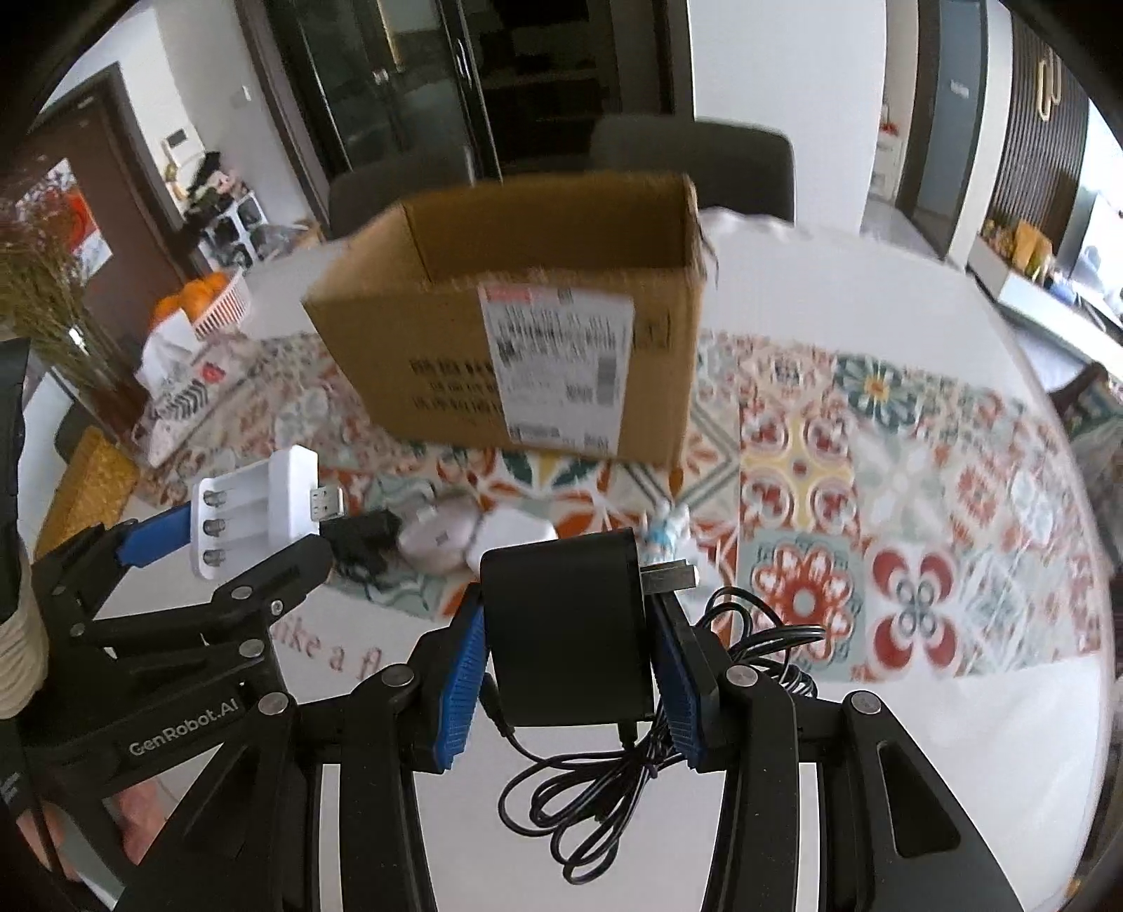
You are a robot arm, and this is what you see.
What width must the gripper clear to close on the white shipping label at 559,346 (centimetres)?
roughly 7.7 centimetres
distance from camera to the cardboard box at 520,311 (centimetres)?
The depth is 20.6 centimetres.
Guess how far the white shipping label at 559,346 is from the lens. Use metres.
0.222 metres.
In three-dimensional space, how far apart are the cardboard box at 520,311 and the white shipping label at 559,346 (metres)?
~0.029 metres
